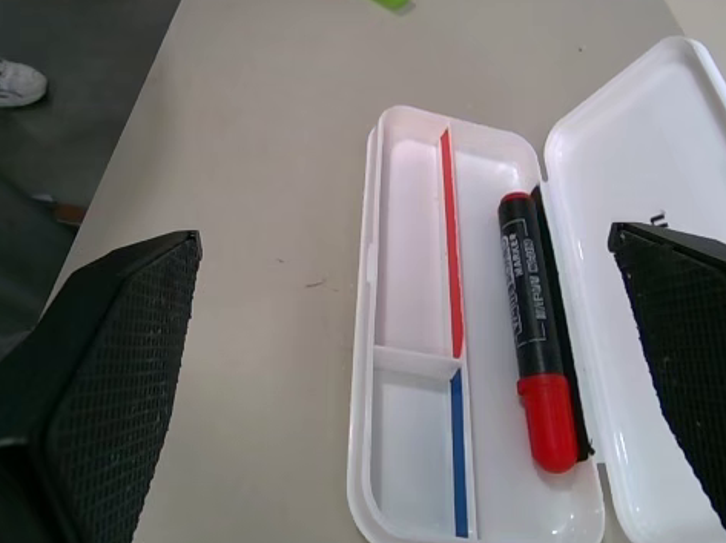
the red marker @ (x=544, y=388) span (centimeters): 12.4
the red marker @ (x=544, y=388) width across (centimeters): 1.7
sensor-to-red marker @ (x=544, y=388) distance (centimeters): 23.2
